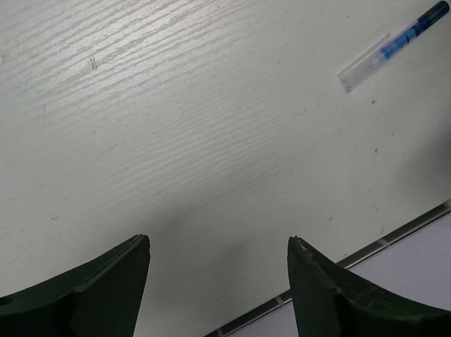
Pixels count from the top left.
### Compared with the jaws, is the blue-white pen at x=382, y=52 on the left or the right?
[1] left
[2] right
2

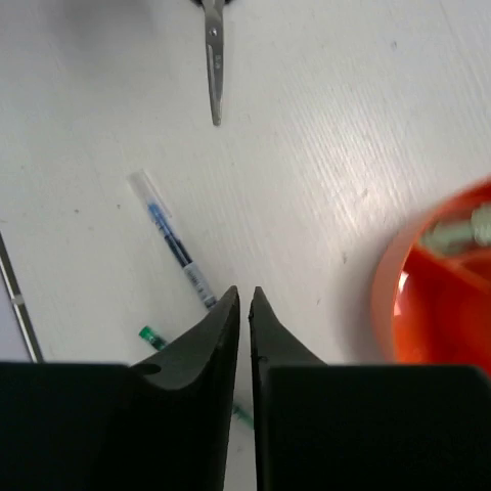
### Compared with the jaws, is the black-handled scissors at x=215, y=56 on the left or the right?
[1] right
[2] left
2

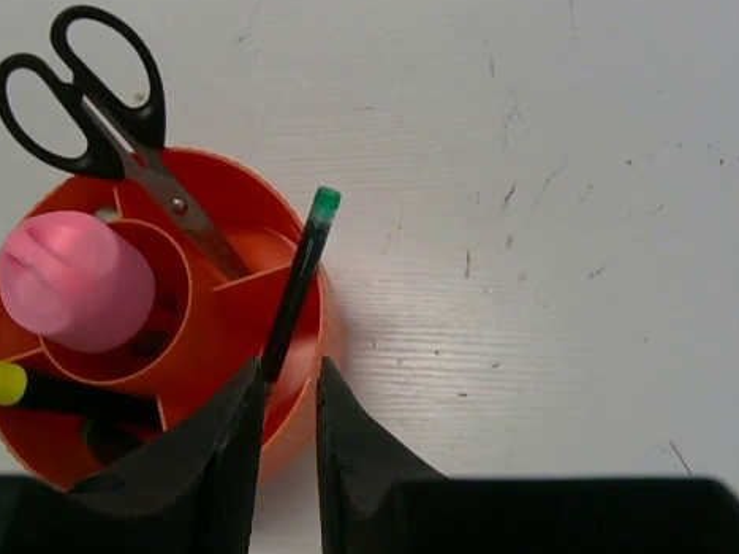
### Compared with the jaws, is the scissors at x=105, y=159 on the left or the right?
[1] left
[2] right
1

